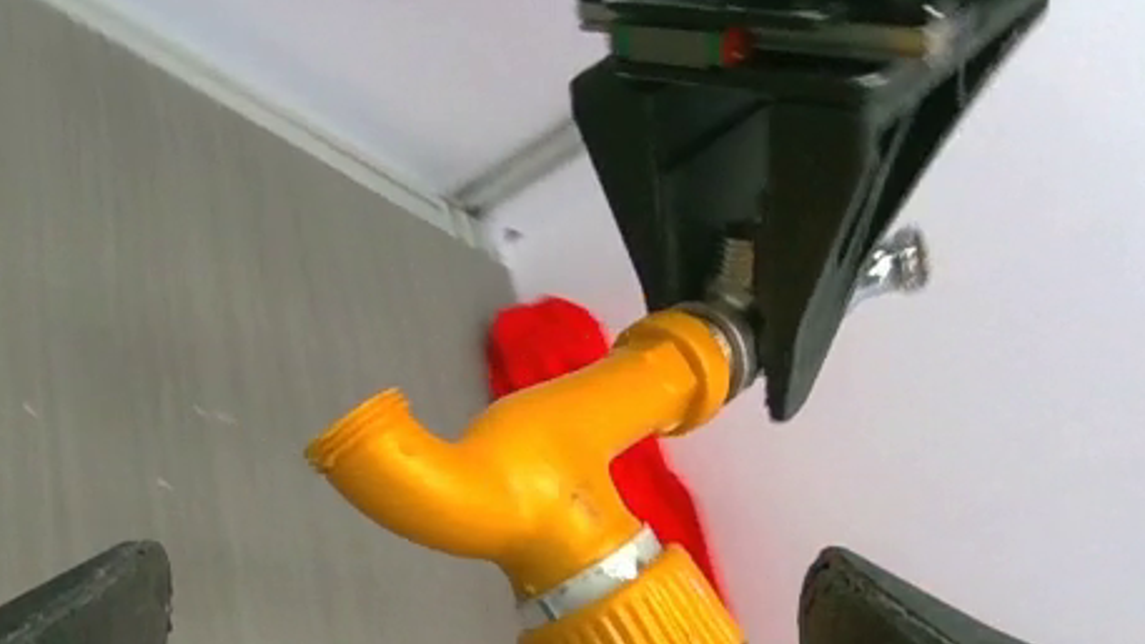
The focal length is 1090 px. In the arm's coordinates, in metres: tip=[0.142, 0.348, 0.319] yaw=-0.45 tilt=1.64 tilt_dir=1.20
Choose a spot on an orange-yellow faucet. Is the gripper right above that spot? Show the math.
Orange-yellow faucet: at (497, 494)
Spot straight below the gripper: below the picture
Offset right in the picture ≈ 0.021 m
Offset up in the picture ≈ 0.035 m
Picture right, in the arm's axes = (cos(yaw), sin(yaw)) = (cos(-0.45), sin(-0.45)) = (0.900, -0.435)
Picture up, in the arm's axes = (-sin(yaw), cos(yaw)) = (0.435, 0.900)
Move = offset right × picture right + offset up × picture up = 0.021 × (0.900, -0.435) + 0.035 × (0.435, 0.900) = (0.034, 0.022) m
Goal = tip + move = (0.142, 0.348) + (0.034, 0.022) = (0.176, 0.370) m
Distance to move = √(0.034² + 0.022²) = 0.040 m
Lined up (within 0.02 m)? 0.040 ≥ 0.02, so no
